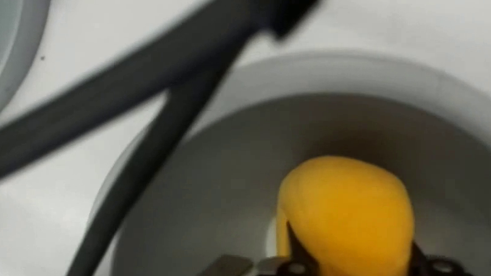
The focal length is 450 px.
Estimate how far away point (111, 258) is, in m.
0.147
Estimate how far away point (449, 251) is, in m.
0.151
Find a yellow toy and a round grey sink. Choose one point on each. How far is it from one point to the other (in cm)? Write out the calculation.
Yellow toy: at (349, 203), depth ≈ 13.1 cm
Round grey sink: at (477, 166), depth ≈ 13.2 cm
Difference in the image plane ≈ 4.0 cm
Depth difference = 13.2 − 13.1 = 0.1 cm
Distance = √(difference in the image plane² + depth difference²) = √(4.0² + 0.1²) = 4.0 cm
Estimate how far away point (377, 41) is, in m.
0.125
